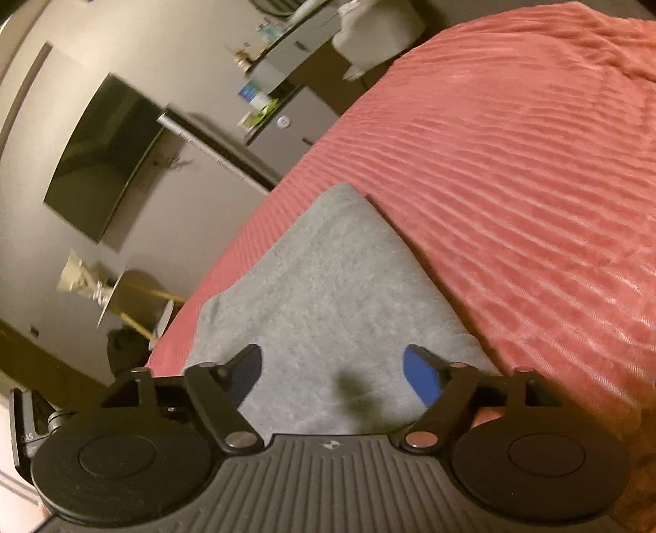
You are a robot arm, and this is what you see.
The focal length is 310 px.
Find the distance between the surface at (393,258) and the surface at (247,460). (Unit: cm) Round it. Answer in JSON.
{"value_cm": 19}
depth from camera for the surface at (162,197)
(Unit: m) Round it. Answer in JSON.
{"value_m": 1.77}
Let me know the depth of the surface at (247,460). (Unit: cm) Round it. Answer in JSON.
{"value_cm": 5}
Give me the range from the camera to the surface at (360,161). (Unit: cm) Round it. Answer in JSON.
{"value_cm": 38}
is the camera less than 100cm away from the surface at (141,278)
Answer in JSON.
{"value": false}
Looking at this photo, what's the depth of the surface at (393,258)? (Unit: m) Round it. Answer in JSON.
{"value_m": 0.22}
